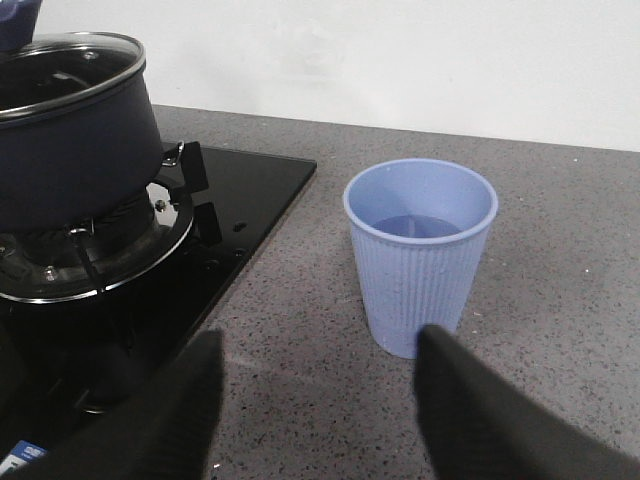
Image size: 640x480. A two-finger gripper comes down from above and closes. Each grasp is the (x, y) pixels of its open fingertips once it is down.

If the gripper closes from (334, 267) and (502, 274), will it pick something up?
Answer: Yes

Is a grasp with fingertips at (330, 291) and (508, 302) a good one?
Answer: No

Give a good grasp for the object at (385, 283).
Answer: [[340, 239], [496, 248]]

